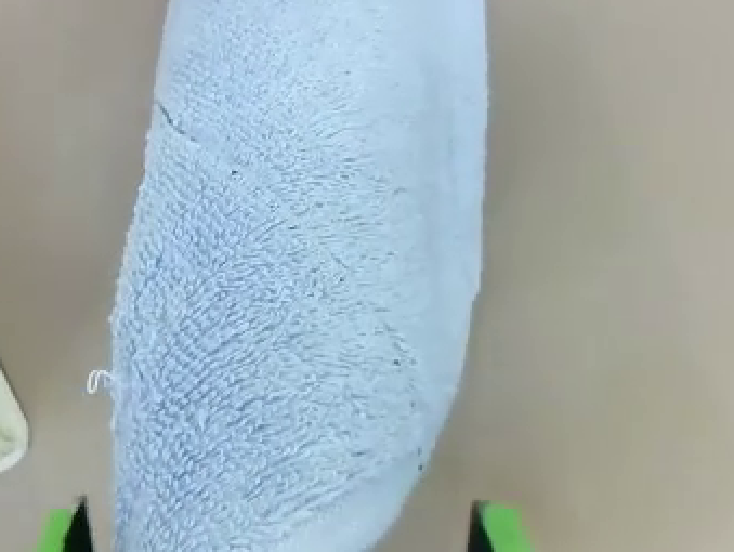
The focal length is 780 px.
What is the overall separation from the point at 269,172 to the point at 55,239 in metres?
0.15

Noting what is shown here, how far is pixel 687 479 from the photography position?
291 millimetres

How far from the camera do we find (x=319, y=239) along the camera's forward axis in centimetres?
12.2

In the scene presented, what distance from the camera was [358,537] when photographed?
0.10 metres

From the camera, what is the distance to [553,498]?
290mm

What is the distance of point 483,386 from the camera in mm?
275

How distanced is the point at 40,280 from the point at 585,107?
0.636 ft

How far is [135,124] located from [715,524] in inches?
10.82

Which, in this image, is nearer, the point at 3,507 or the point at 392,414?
the point at 392,414

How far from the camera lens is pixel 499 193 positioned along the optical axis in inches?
10.06

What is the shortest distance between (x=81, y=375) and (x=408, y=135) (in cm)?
17.7

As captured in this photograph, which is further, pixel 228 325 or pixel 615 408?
pixel 615 408

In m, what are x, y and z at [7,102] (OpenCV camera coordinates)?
(-0.118, -0.059, 0.239)

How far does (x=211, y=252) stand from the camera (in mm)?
121

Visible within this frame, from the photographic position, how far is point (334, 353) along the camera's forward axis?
11.2 cm

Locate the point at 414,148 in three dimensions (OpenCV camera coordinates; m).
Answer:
(0.009, -0.024, 0.145)

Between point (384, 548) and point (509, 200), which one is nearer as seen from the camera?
point (509, 200)

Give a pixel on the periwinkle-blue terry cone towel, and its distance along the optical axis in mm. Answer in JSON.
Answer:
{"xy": [306, 215], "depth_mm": 124}
